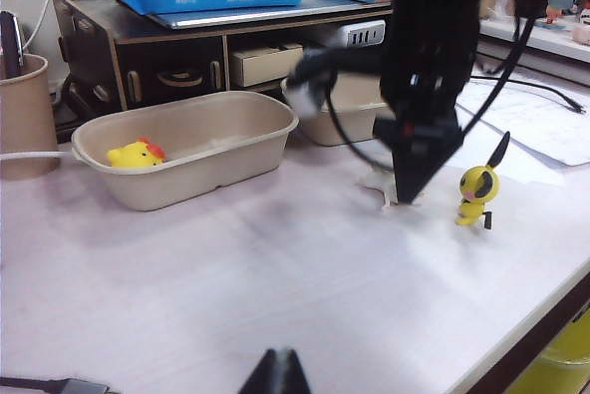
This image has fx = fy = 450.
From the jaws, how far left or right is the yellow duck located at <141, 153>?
left 14.4 cm
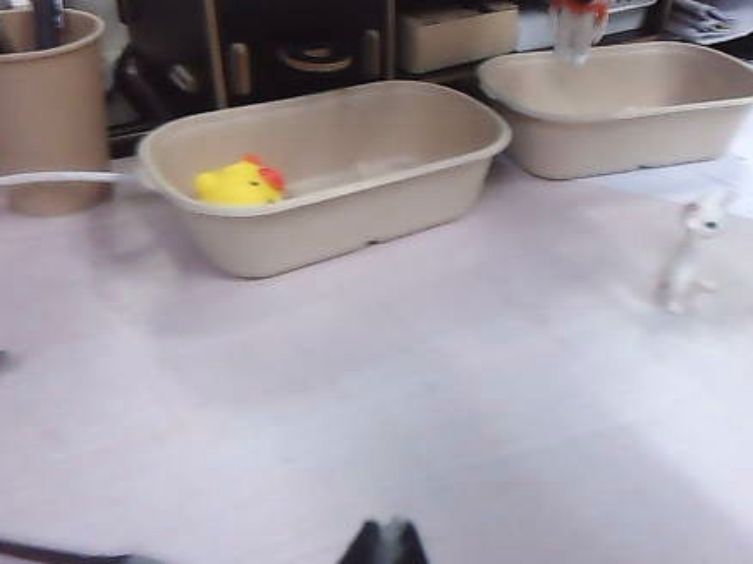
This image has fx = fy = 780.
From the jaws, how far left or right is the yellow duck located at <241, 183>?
left 10.2 cm
